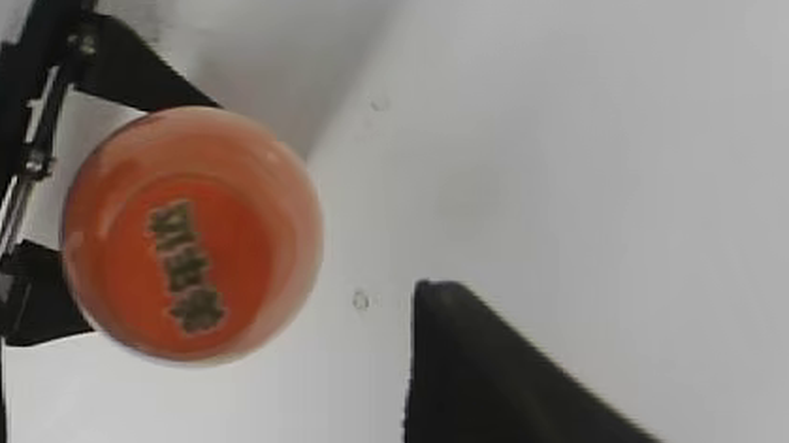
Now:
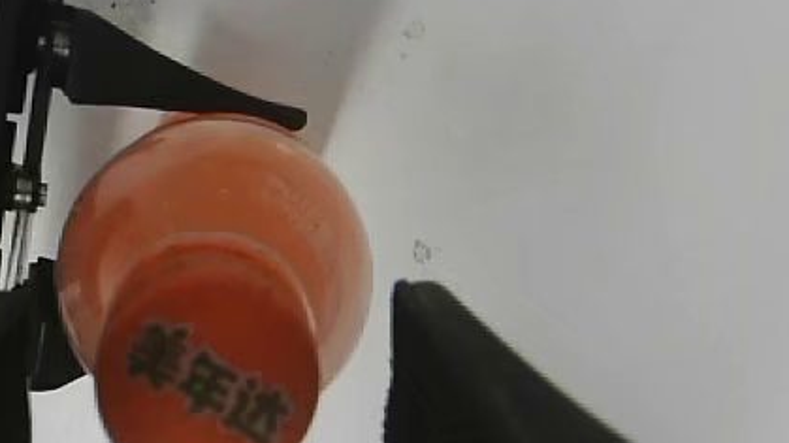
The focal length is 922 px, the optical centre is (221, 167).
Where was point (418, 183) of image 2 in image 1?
[367, 240]
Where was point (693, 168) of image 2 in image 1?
[608, 267]
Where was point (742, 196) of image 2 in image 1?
[647, 299]
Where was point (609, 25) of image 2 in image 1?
[552, 129]
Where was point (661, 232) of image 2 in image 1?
[573, 320]
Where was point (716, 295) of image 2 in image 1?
[613, 384]
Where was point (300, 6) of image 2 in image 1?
[287, 65]
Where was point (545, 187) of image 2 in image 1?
[477, 262]
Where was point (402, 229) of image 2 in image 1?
[346, 278]
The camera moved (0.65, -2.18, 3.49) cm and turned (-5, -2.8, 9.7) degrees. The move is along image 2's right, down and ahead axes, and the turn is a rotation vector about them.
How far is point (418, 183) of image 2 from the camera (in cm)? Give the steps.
Same point in image 1: (367, 240)
Lens distortion: small
Without the rotation = (367, 240) rotated by (5, 2.8, -9.7) degrees = (417, 130)
Disparity in y = 130 - 183 = -53 px
Pixels from centre = 130 - 167 = -37 px
Depth = (focal length × move down - pixels from centre × move ahead) / disparity = (922 × (-2.18) - (-37) × 3.49) / (-53) = (-2009.96 - (-129.13)) / (-53) = -1880.83 / (-53) = 35.5 cm
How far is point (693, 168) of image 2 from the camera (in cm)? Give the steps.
Same point in image 1: (608, 267)
Lens distortion: small
Without the rotation = (608, 267) rotated by (5, 2.8, -9.7) degrees = (666, 116)
Disparity in y = 116 - 168 = -52 px
Pixels from centre = 116 - 167 = -51 px
Depth = (focal length × move down - pixels from centre × move ahead) / disparity = (922 × (-2.18) - (-51) × 3.49) / (-52) = (-2009.96 - (-177.99)) / (-52) = -1831.97 / (-52) = 35.2 cm
